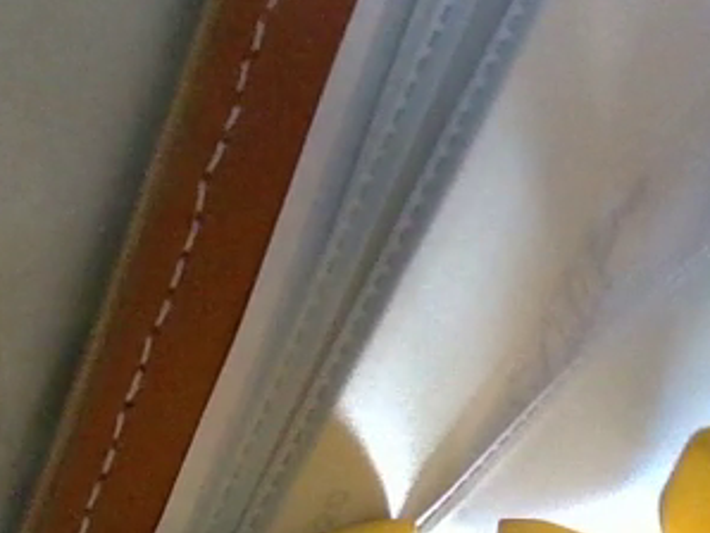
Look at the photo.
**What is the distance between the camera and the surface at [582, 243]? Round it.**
About 9 cm.

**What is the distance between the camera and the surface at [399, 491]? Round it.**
About 9 cm.

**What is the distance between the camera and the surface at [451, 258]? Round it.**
About 8 cm.

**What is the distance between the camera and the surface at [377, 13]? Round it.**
About 7 cm.

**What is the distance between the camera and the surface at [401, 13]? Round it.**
About 7 cm.

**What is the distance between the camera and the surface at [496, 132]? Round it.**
About 8 cm.

